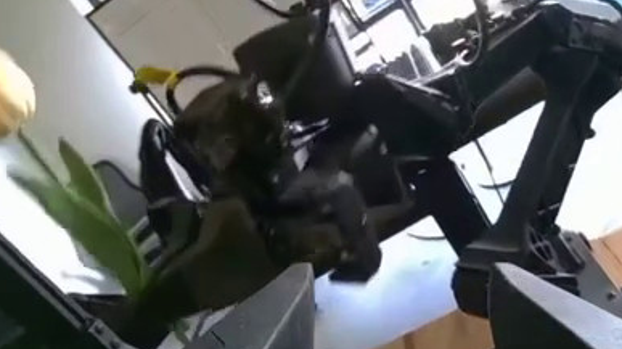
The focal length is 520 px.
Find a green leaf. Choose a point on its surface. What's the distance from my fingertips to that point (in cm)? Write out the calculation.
Where the fingertips would meet: pixel (413, 286), depth ≈ 10.9 cm
Green leaf: pixel (90, 225), depth ≈ 24.6 cm
Forward = object depth − fingertip depth = 24.6 − 10.9 = 13.7 cm
Right of the fingertips ≈ -13.9 cm
Down from the fingertips ≈ -0.5 cm
Straight-line distance = √(forward² + right² + down²) = √(13.7² + (-13.9)² + (-0.5)²) = 19.5 cm
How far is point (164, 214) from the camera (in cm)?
33.8
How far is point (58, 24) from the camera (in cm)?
312.9
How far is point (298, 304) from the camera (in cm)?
8.4
